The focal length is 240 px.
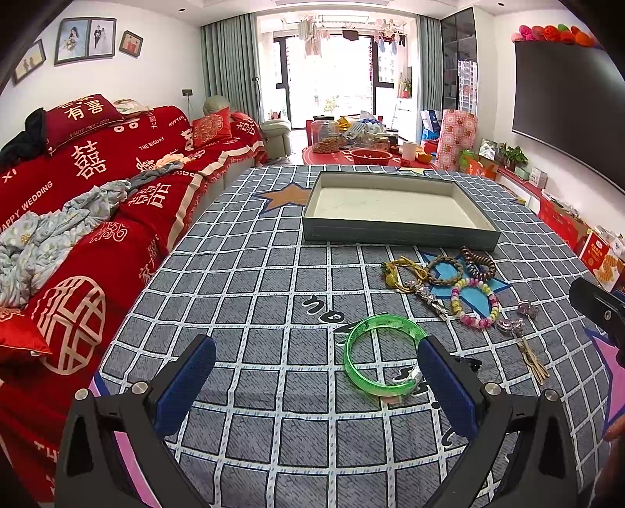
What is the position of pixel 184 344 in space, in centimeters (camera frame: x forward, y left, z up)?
(20.3, 12.8, -7.5)

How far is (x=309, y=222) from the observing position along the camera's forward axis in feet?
1.004

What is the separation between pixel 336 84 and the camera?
361.9 cm

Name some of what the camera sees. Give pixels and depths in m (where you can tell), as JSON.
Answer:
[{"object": "red-covered sofa", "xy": [140, 224], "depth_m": 0.736}, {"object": "checked tablecloth", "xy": [250, 297], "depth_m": 0.247}, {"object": "brown spiral band", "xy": [479, 264]}, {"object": "green translucent bangle", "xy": [385, 321]}, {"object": "empty grey tray", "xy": [399, 235], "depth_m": 0.298}, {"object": "yellow cord bracelet", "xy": [395, 276]}]

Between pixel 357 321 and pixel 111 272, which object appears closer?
pixel 357 321

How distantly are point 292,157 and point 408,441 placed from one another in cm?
303.0

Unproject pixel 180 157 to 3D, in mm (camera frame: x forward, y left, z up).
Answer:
(1240, 855, 695)

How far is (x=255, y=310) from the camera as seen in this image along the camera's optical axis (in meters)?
0.233

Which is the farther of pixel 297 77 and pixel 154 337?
pixel 297 77

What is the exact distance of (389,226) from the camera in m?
0.291

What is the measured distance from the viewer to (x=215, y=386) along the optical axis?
16.8 cm

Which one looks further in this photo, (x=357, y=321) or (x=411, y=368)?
(x=357, y=321)

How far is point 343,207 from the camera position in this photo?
39.4 centimetres

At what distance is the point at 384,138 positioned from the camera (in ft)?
3.776

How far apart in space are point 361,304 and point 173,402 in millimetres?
194

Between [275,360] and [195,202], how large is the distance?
1129mm

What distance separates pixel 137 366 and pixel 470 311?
13.53 inches

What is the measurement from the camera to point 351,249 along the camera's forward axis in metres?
0.305
